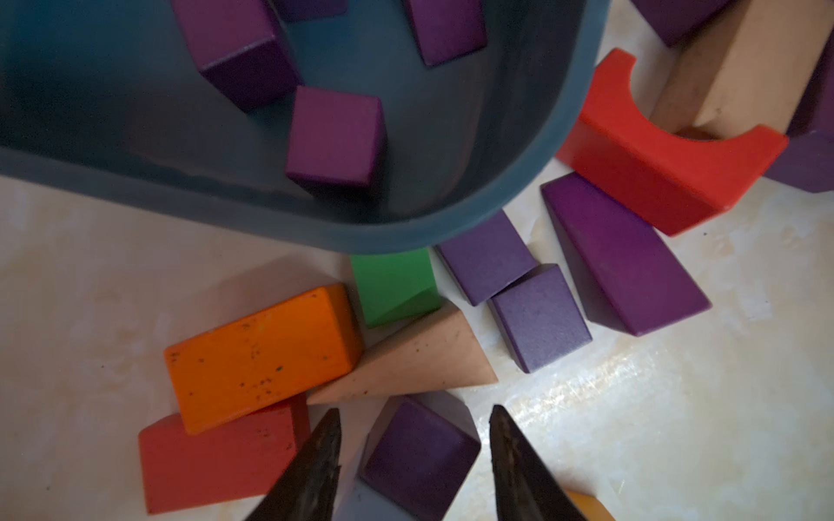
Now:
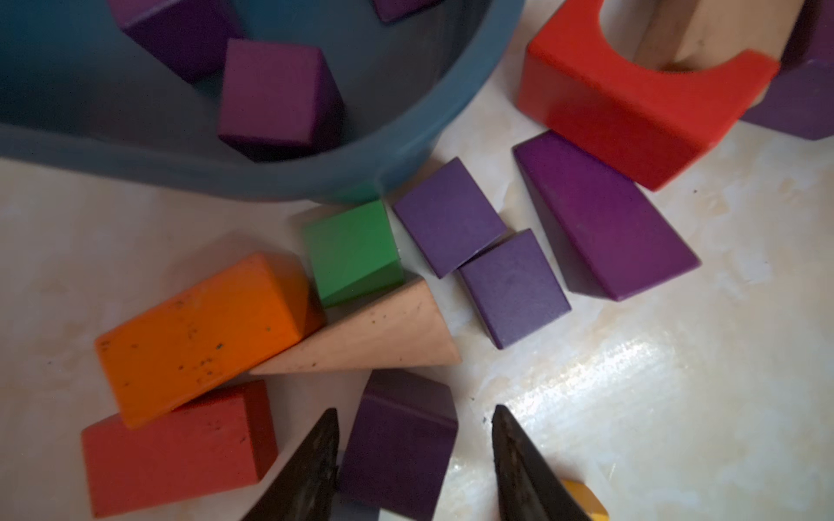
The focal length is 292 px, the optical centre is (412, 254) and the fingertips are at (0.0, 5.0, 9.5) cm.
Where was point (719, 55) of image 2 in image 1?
[734, 123]
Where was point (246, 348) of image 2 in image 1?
[303, 373]
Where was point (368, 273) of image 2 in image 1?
[407, 299]
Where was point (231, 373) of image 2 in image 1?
[288, 394]
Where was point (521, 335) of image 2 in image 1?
[546, 361]
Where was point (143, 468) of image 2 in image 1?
[196, 470]
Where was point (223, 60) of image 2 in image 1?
[290, 103]
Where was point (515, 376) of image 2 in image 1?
[536, 396]
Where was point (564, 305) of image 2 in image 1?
[586, 335]
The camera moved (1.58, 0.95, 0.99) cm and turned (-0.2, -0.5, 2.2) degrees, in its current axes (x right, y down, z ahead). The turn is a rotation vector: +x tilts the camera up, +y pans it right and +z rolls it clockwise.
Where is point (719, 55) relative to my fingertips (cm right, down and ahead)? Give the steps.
Match in image 1: (734, 123)
Lens distortion: small
With the camera's turn undone = (734, 123) rotated by (0.2, 0.5, -2.2) degrees = (735, 108)
Shift in y = 108 - 55 = 53 px
Pixels from centre = 108 - 254 = -146 px
Depth = (focal length × move down - pixels from centre × move ahead) / shift = (292 × 0.95 - (-146) × 0.99) / 53 = (277.4 - (-144.54)) / 53 = 421.94 / 53 = 8.0 cm
Right of the camera ≈ 8.4 cm
Down from the camera ≈ -5.1 cm
Offset = (right, down, depth) - fingertips = (8.4, -5.1, 8.0) - (0.0, 5.0, 9.5) = (8.4, -10.1, -1.5) cm
Between the fingers? no
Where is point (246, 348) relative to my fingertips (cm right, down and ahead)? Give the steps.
Match in image 1: (303, 373)
Lens distortion: small
With the camera's turn undone = (303, 373) rotated by (0.2, 0.5, -2.2) degrees = (311, 375)
Shift in x = 311 - 246 = 65 px
Pixels from centre = 311 - 412 = -101 px
Depth = (focal length × move right - pixels from centre × move ahead) / shift = (292 × 1.58 - (-101) × 0.99) / 65 = (461.36 - (-99.99)) / 65 = 561.35 / 65 = 8.6 cm
Right of the camera ≈ -4.9 cm
Down from the camera ≈ 2.6 cm
Offset = (right, down, depth) - fingertips = (-4.9, 2.6, 8.6) - (0.0, 5.0, 9.5) = (-4.9, -2.4, -0.9) cm
Between the fingers? no
